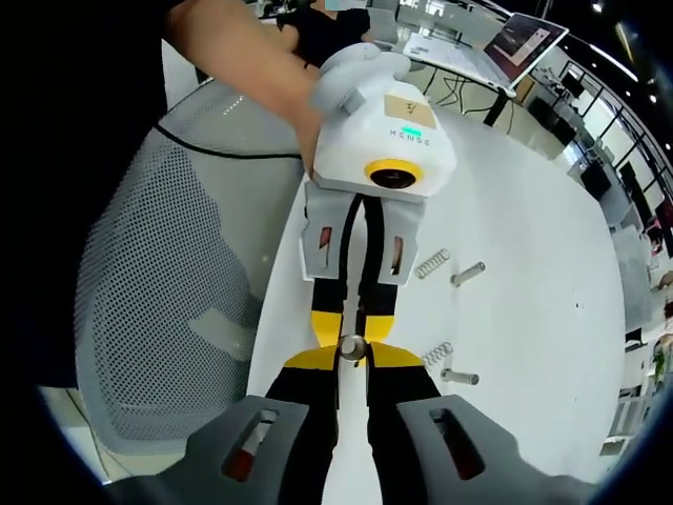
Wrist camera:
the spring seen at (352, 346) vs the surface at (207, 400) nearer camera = the spring seen at (352, 346)
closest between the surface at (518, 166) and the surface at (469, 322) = the surface at (469, 322)
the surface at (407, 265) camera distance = 5.8 in
